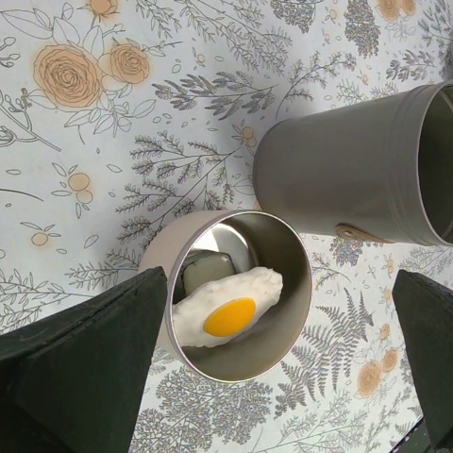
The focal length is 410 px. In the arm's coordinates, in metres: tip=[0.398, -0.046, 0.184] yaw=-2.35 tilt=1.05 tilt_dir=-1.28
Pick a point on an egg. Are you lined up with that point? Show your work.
Egg: at (226, 306)
Spot straight below the gripper: (126, 257)
Offset right in the image ≈ 0.050 m
Offset up in the image ≈ -0.032 m
Image right, in the arm's axes = (cos(yaw), sin(yaw)) = (cos(-2.35), sin(-2.35)) = (-0.703, -0.711)
Image up, in the arm's axes = (-sin(yaw), cos(yaw)) = (0.711, -0.703)
Move = offset right × image right + offset up × image up = 0.050 × (-0.703, -0.711) + (-0.032) × (0.711, -0.703) = (-0.058, -0.013) m
Goal = tip + move = (0.398, -0.046) + (-0.058, -0.013) = (0.340, -0.059) m
Distance to move = √((-0.058)² + (-0.013)²) = 0.059 m
Lined up (within 0.02 m)? 0.059 ≥ 0.02, so no
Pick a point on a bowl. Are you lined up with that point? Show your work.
Bowl: at (248, 235)
Spot straight below the gripper: (126, 257)
Offset right in the image ≈ 0.093 m
Offset up in the image ≈ 0.014 m
Image right, in the arm's axes = (cos(yaw), sin(yaw)) = (cos(-2.35), sin(-2.35)) = (-0.703, -0.711)
Image up, in the arm's axes = (-sin(yaw), cos(yaw)) = (0.711, -0.703)
Move = offset right × image right + offset up × image up = 0.093 × (-0.703, -0.711) + 0.014 × (0.711, -0.703) = (-0.055, -0.076) m
Goal = tip + move = (0.398, -0.046) + (-0.055, -0.076) = (0.343, -0.122) m
Distance to move = √((-0.055)² + (-0.076)²) = 0.094 m
Lined up (within 0.02 m)? 0.094 ≥ 0.02, so no
